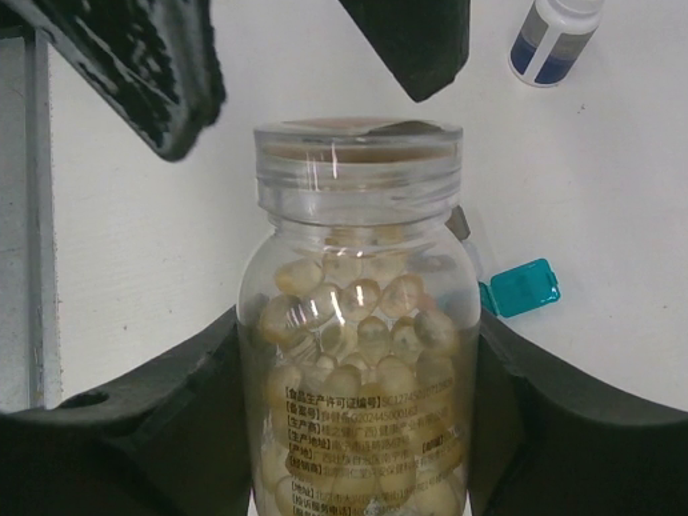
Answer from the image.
1. Camera distance of the point at <99, 123>?
(A) 39 cm
(B) 16 cm
(C) 25 cm
(D) 60 cm
(A)
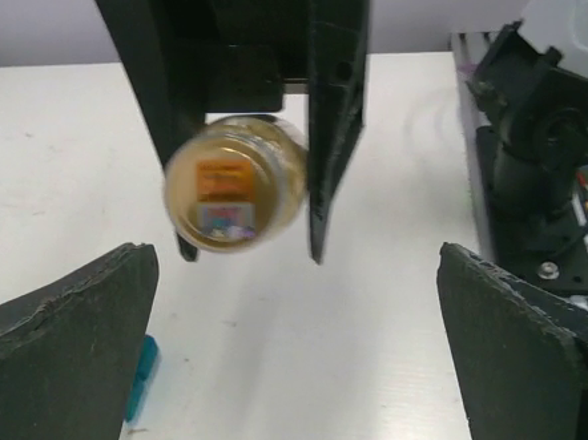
2. Camera distance of the point at <438, 310>?
(A) 20 cm
(B) 39 cm
(B)
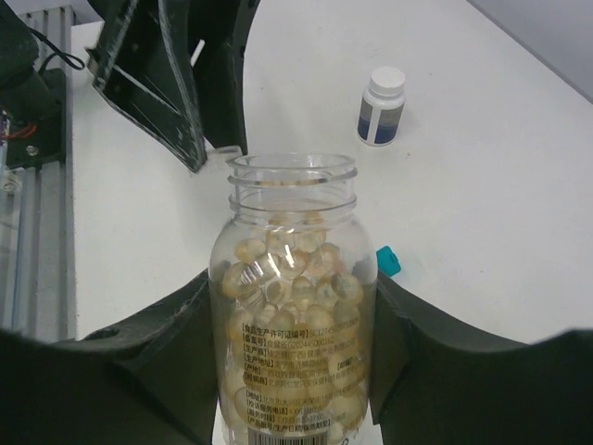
3. Camera distance of the point at <367, 217>?
(A) 178 cm
(B) 20 cm
(C) 41 cm
(D) 85 cm
(C)
